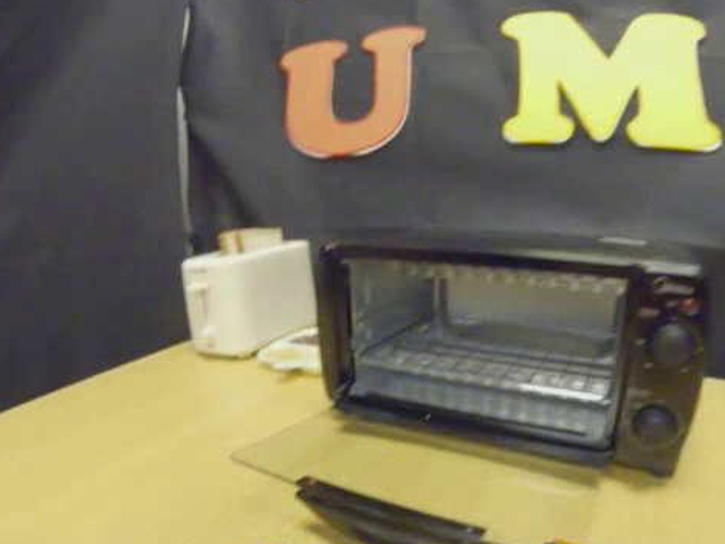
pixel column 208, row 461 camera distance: 43cm
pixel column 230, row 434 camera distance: 48cm
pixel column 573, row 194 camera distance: 77cm
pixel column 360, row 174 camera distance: 94cm
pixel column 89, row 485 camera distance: 38cm
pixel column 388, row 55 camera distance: 90cm
